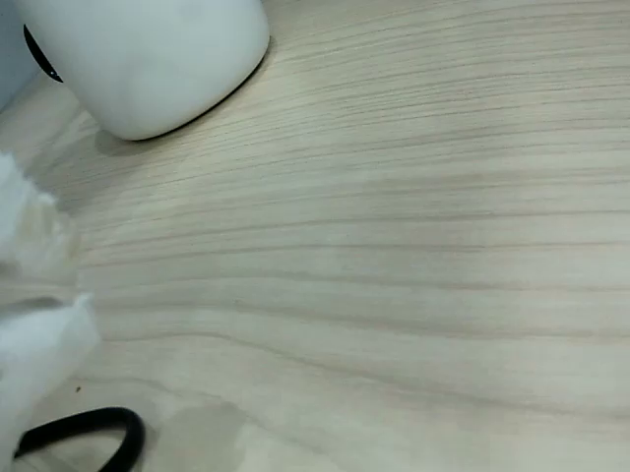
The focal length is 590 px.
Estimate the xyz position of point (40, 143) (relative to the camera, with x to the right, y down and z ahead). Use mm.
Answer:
(-172, -61, 286)

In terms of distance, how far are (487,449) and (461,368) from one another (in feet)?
0.05

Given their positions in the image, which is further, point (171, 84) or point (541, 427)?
point (171, 84)

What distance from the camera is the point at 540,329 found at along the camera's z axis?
0.09 m

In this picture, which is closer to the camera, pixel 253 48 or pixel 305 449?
pixel 305 449

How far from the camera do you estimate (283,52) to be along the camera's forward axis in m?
0.21

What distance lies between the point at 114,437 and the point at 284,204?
69 millimetres

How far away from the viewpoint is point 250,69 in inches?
7.92

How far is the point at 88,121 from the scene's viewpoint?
0.867 ft

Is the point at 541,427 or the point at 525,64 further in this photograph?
the point at 525,64

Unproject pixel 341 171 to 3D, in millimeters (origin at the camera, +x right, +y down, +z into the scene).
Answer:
(0, -19, 141)

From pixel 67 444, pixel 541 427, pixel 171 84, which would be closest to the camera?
pixel 541 427

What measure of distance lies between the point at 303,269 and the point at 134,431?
0.163 ft

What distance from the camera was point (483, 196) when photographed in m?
0.12

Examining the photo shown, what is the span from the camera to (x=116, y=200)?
18.5 centimetres

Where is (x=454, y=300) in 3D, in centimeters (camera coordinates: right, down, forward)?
(2.0, 0.9, 10.1)

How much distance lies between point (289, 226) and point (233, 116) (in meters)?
0.07

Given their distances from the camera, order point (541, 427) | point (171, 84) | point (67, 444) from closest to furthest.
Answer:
point (541, 427) < point (67, 444) < point (171, 84)

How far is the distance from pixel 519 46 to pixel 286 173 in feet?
0.24

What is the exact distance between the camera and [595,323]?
0.281 ft

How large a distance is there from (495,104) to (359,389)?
0.08m

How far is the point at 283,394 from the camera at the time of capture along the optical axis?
10.2cm

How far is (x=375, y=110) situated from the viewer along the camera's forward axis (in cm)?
15.4
